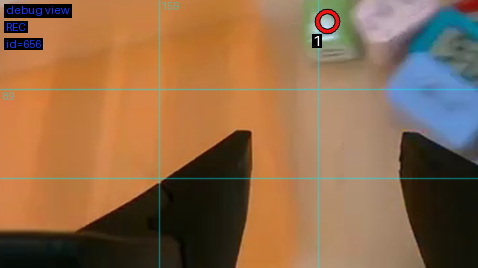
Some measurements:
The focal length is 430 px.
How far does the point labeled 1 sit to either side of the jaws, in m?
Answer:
Right: 0.015 m.
